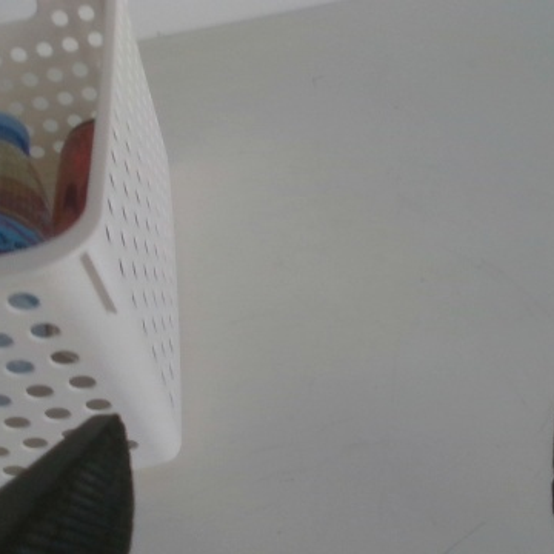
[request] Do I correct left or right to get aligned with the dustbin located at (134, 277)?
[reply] Left
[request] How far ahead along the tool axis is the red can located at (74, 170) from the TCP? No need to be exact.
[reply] 0.28 metres
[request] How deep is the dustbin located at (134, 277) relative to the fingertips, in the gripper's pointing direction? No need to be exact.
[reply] 0.14 metres
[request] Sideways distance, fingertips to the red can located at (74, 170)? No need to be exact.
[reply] Left 0.14 metres
